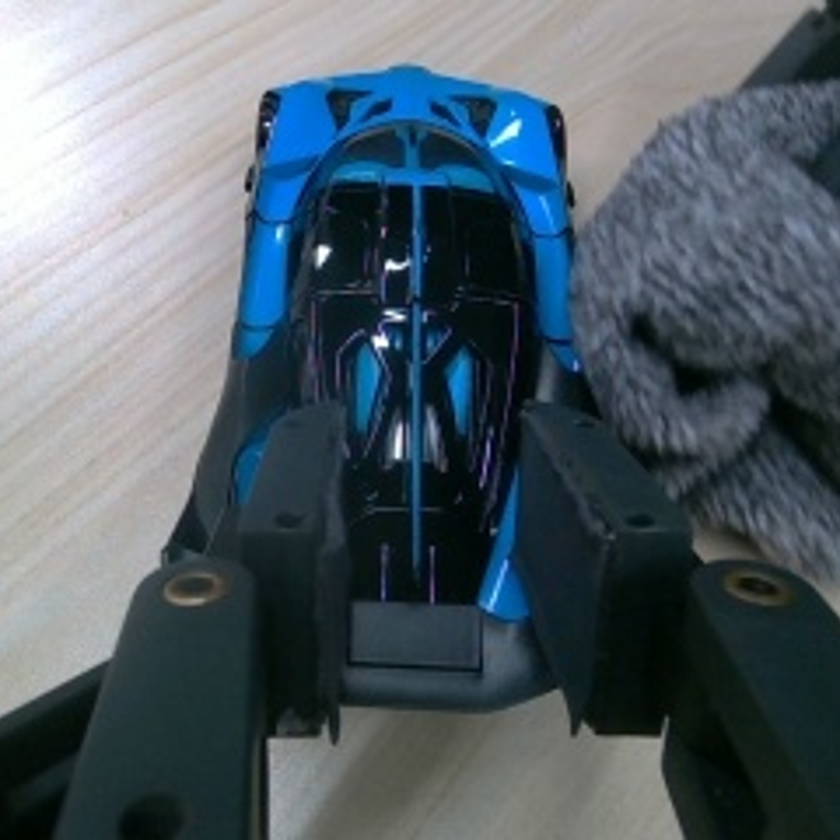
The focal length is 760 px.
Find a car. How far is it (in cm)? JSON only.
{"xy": [404, 323], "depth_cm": 10.2}
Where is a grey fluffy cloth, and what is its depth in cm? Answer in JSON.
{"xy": [789, 341], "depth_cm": 11.6}
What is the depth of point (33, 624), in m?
0.128
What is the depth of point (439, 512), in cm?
9.3
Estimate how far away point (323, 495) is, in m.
0.078
